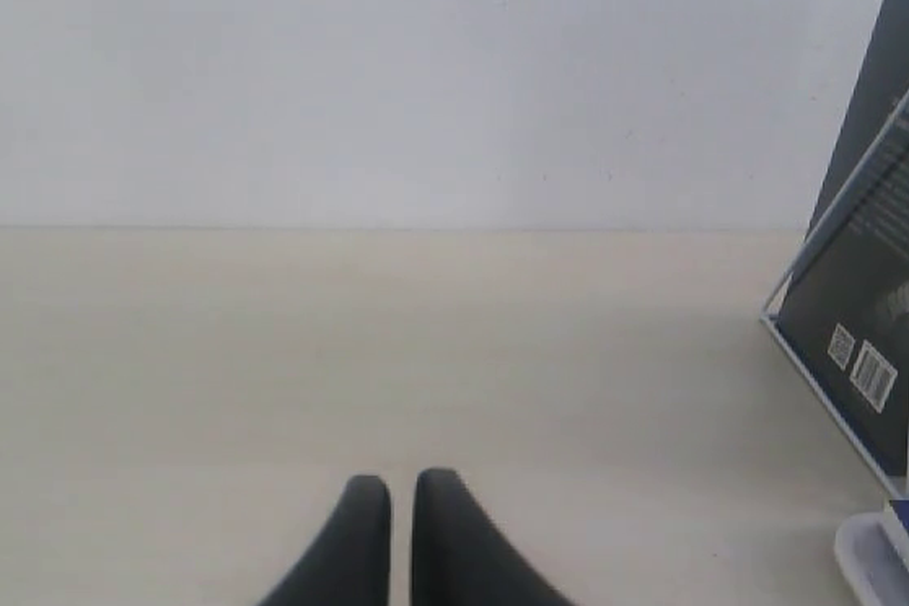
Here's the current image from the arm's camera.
Estimate depth: the black back cover seen at (860, 324). [centimeters] Digits only. Answer: 43.8
how far left right up down to get on the tray seen at (880, 593)
[centimeters] Answer: right by 20.1, down by 14.3
Sideways adjustment for the black back cover seen at (860, 324), in centimeters? Answer: right by 24.7
Is the rack seen at (844, 243) rightward of where the gripper currently is? True or false? Answer: True
Robot self-check: advance 8 cm in gripper direction; still short of the tray seen at (880, 593)? True or false? Answer: True
